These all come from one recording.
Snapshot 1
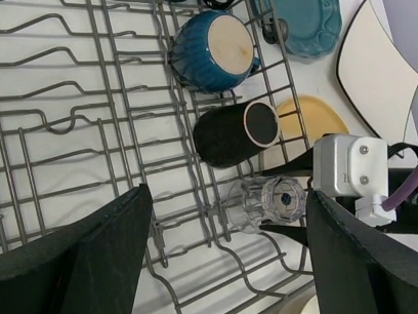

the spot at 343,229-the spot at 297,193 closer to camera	the spot at 343,229
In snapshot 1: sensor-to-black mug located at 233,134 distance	39.9 cm
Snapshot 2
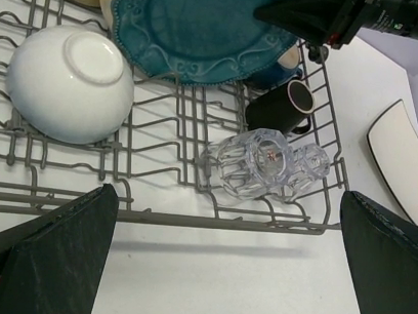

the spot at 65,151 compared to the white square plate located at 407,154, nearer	the spot at 65,151
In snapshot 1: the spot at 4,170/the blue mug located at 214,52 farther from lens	the blue mug located at 214,52
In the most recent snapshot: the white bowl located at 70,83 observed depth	35.6 cm
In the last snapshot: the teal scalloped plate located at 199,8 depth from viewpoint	41.1 cm
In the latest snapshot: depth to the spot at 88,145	42.2 cm
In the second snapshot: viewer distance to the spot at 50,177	39.3 cm
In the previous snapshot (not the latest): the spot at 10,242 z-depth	33.5 cm
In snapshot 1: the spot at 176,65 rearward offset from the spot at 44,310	35.3 cm
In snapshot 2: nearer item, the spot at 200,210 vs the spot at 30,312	the spot at 30,312
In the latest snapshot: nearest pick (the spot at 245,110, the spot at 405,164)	the spot at 245,110
